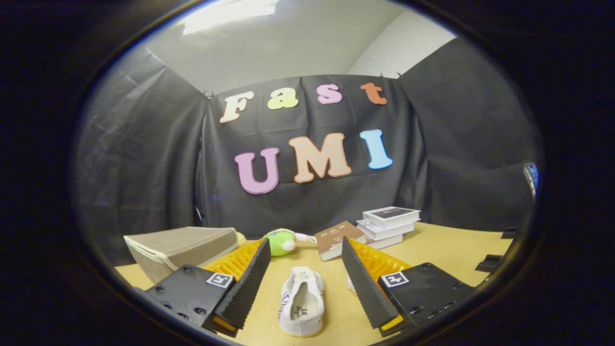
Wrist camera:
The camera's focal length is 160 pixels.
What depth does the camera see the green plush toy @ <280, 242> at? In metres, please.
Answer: 0.497m.
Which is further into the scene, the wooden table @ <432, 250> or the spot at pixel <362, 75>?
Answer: The spot at pixel <362, 75>.
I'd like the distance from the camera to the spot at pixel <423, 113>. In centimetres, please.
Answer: 90.8cm.
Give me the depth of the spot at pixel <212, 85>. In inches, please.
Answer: 38.2in.
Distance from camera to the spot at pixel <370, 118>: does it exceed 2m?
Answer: No.
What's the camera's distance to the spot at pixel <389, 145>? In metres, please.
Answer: 0.988m.
